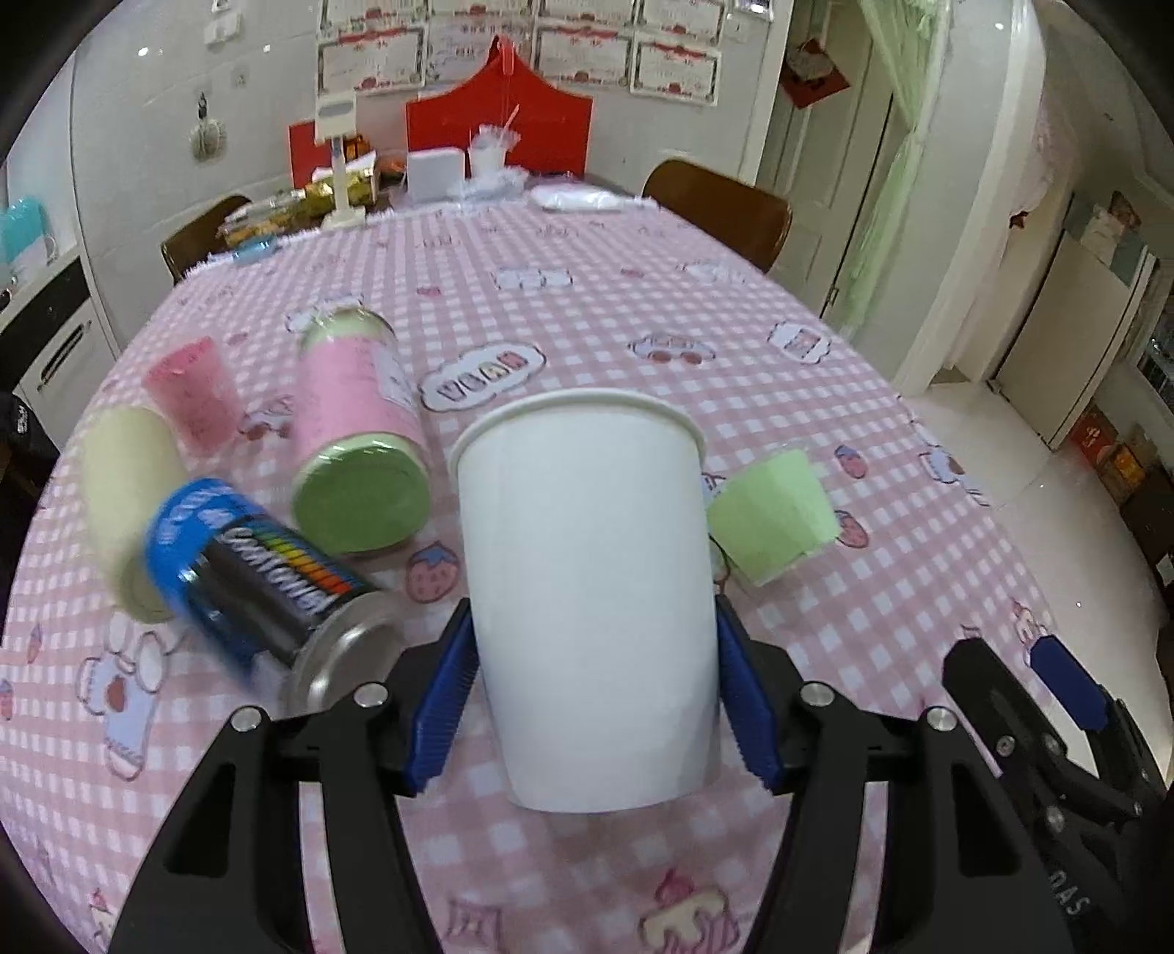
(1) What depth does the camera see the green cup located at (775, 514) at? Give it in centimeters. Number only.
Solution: 17.6
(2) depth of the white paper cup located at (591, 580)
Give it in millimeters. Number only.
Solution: 91
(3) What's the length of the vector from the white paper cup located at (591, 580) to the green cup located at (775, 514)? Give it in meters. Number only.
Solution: 0.114
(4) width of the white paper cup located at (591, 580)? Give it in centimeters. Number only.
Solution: 5.7
